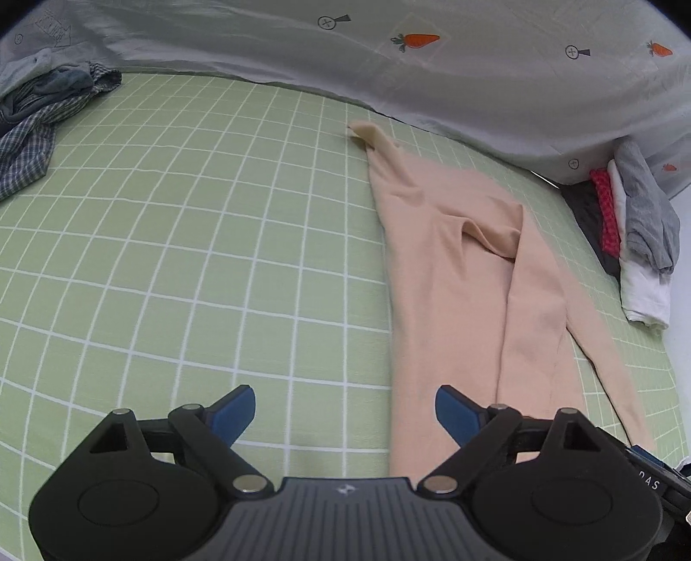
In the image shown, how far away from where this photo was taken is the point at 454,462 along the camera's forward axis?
0.220 feet

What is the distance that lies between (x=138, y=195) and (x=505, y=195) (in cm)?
49.8

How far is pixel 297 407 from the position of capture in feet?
0.672

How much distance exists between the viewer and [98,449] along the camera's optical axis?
0.066 meters

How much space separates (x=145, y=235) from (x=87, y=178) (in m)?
0.125

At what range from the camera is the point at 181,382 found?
0.187 meters

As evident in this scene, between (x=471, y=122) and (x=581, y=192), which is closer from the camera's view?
(x=471, y=122)

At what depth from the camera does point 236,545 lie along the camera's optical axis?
42 mm

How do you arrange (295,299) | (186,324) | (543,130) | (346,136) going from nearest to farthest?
(186,324) → (295,299) → (346,136) → (543,130)

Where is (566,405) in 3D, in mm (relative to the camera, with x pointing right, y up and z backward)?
(243, -99, -281)

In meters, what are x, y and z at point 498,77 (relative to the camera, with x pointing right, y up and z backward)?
(0.254, 0.391, -0.379)

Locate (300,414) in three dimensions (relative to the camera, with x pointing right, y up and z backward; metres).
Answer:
(-0.028, -0.065, -0.203)

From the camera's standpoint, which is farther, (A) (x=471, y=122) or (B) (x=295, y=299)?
(A) (x=471, y=122)

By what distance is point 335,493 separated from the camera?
57mm

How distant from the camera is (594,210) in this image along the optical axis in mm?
519

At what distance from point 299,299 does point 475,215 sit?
25.6 centimetres

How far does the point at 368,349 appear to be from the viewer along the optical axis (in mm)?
242

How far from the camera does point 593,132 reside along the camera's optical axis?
0.412 meters

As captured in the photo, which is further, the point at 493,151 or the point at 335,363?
the point at 493,151

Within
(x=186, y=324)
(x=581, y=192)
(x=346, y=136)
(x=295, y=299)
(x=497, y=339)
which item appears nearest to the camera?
(x=186, y=324)

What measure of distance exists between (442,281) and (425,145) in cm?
29.0

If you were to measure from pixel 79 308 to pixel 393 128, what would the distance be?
18.83 inches

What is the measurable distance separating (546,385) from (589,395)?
0.324ft
